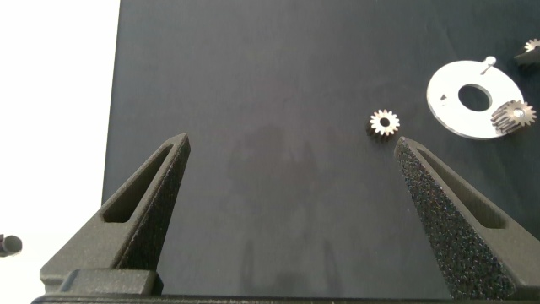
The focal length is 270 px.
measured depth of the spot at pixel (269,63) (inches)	19.0
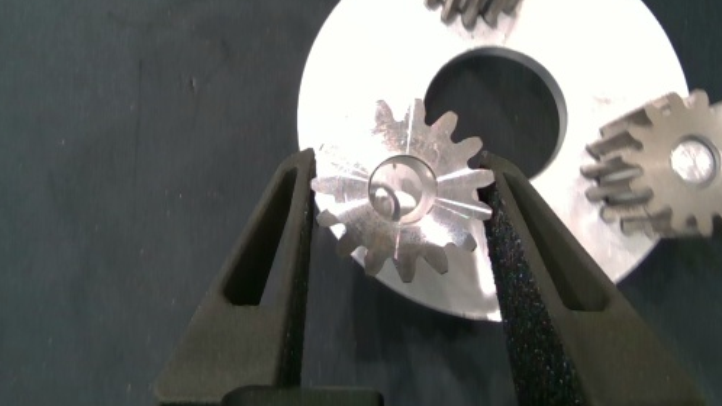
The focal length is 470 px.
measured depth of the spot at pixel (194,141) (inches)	6.7
